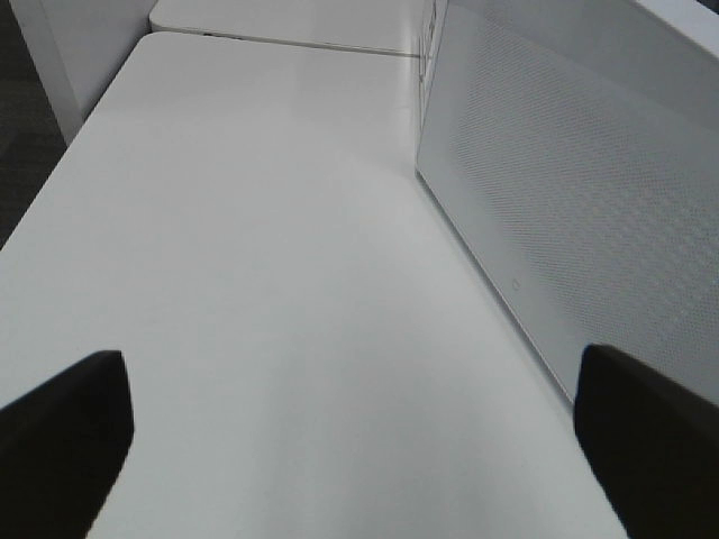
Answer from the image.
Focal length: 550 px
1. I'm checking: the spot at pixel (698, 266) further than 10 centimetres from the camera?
Yes
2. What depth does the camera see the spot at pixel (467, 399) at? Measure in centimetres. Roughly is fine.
Depth: 39 centimetres.
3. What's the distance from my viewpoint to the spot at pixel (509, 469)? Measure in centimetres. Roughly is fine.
That's 36 centimetres.
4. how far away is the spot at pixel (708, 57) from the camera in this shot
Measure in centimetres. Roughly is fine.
It's about 24 centimetres away.
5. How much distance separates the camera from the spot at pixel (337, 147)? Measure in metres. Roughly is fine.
I'd say 0.56 metres.
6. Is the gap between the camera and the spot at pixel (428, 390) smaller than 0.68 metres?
Yes
